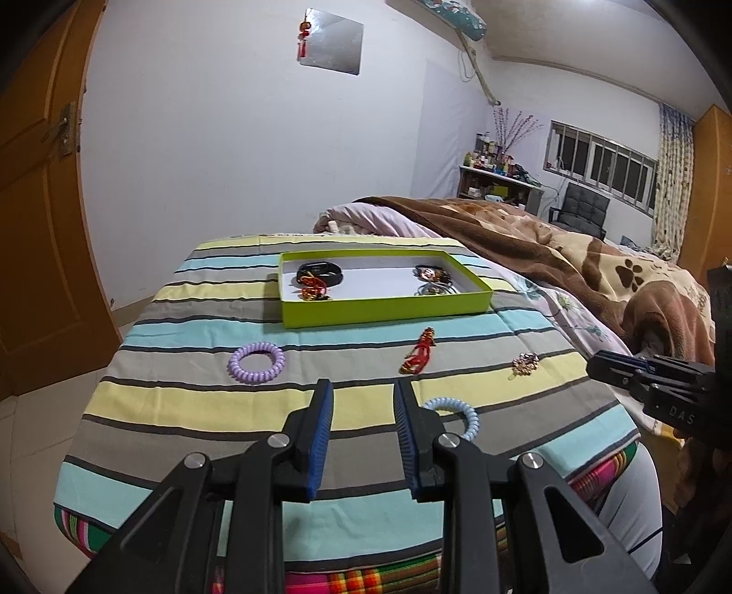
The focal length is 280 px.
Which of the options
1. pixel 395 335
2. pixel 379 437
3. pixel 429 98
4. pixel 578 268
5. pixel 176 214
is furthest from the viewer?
pixel 429 98

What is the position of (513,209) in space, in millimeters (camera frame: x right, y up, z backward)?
(981, 679, -1545)

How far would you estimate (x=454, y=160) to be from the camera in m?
2.126

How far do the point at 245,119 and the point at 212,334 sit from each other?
124.2 centimetres

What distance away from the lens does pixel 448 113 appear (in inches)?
70.39

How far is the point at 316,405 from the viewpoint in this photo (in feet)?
0.318

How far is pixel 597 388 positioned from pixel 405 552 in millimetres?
298

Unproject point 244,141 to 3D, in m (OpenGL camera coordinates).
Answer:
(-0.554, 0.816, -1.067)

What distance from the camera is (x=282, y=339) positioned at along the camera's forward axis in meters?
0.288

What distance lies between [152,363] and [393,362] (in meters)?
0.252

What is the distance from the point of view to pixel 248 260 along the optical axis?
45.0cm

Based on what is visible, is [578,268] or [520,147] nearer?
[578,268]

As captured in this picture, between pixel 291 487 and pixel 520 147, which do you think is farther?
pixel 520 147

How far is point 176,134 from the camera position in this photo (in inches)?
32.92

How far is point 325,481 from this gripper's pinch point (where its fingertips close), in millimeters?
89

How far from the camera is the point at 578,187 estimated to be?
1729mm

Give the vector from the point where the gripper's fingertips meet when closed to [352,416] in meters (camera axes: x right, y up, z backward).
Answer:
(-0.007, -0.049, -0.087)

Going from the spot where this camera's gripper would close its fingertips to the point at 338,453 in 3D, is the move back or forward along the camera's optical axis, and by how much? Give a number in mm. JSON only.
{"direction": "forward", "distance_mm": 56}

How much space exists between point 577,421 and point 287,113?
1.553m

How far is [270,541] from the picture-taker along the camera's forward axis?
4.3cm

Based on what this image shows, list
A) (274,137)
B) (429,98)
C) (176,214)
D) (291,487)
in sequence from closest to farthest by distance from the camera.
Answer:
(291,487)
(176,214)
(274,137)
(429,98)

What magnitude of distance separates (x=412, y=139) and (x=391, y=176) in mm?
347

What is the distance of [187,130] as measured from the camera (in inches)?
34.00

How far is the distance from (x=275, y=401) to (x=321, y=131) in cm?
151.2

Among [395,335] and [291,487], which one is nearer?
[291,487]

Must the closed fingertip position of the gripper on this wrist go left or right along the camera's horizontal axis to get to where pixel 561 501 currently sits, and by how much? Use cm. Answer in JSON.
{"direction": "right", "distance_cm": 5.2}

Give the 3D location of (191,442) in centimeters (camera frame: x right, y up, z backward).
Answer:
(-13.0, -9.9, -17.0)
